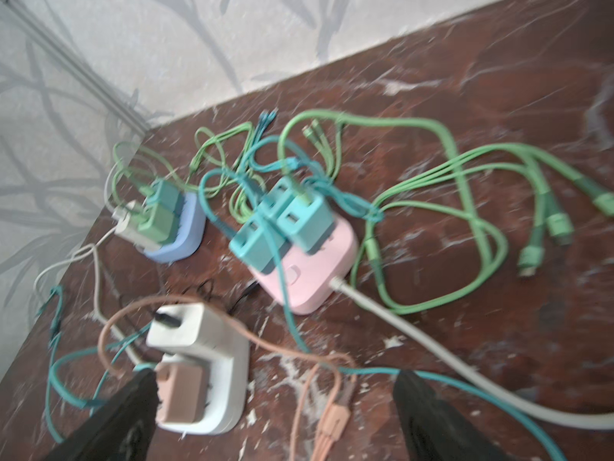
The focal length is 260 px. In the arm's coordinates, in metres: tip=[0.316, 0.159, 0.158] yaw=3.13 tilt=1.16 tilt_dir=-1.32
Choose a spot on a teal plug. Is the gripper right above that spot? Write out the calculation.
Teal plug: pixel (306, 224)
Where the gripper would land: (369, 405)
Gap right in the image ≈ -0.008 m
Gap up in the image ≈ 0.116 m
Image right, in the arm's axes = (cos(yaw), sin(yaw)) = (cos(3.13), sin(3.13)) = (-1.000, 0.012)
Image up, in the arm's axes = (-sin(yaw), cos(yaw)) = (-0.012, -1.000)
Move = gap right × image right + gap up × image up = -0.008 × (-1.000, 0.012) + 0.116 × (-0.012, -1.000) = (0.007, -0.116) m
Target = tip + move = (0.316, 0.159) + (0.007, -0.116) = (0.323, 0.043) m
Length of the move = √(0.007² + (-0.116)²) = 0.116 m
Lined up (within 0.02 m)? 0.116 ≥ 0.02, so no
